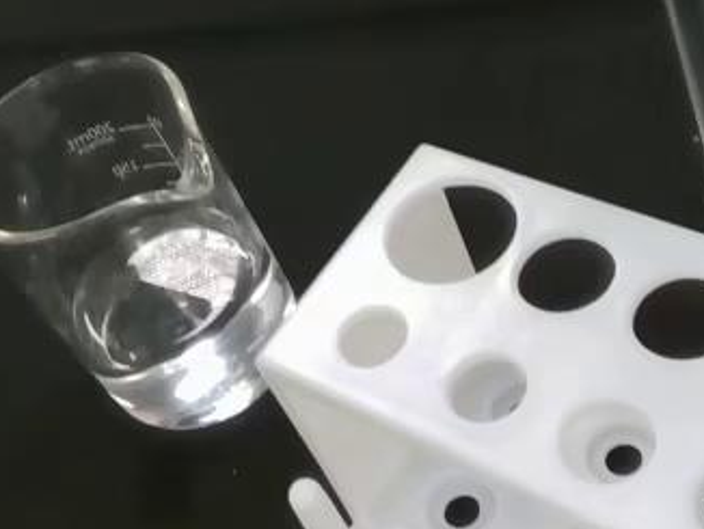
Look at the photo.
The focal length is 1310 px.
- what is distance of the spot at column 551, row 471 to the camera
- 26.1 centimeters.
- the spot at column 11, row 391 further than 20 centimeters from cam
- Yes.
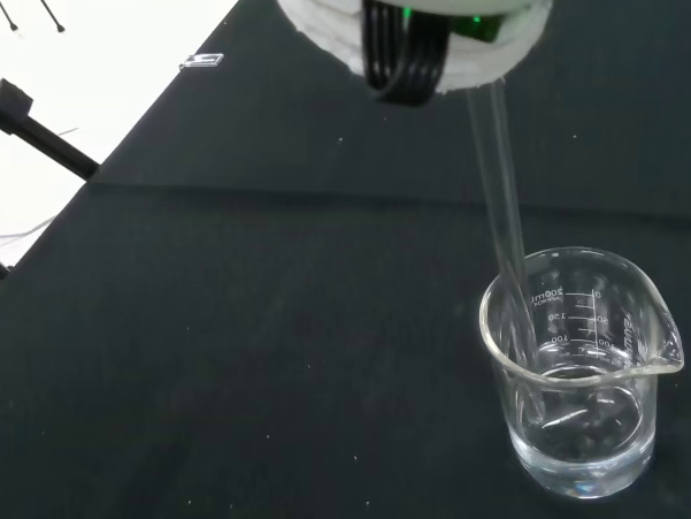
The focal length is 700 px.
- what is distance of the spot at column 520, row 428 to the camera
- 30.3 centimeters.
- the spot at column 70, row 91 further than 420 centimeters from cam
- No.
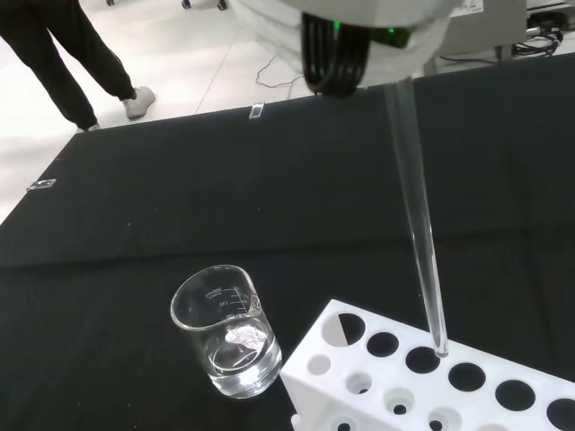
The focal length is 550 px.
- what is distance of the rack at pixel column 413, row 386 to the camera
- 34.1 centimeters.
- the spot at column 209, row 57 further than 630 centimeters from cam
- No.
